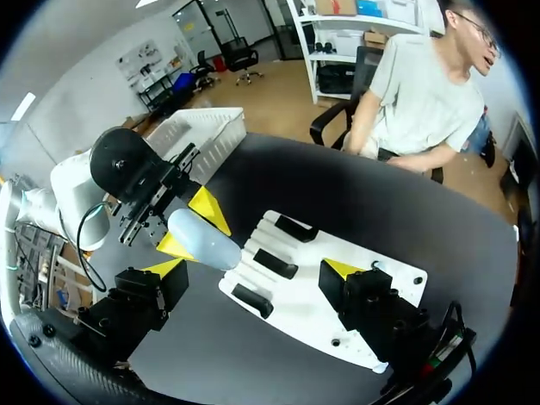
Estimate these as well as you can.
- the spot at pixel x=332, y=191 depth (from camera): 0.312 meters.
- nearer of the spot at pixel x=209, y=89 and the case at x=204, y=240: The case at x=204, y=240.
- lens-to-spot at pixel x=265, y=65 distance: 2.939 meters.
- camera range to the spot at pixel x=176, y=329: 0.238 meters.
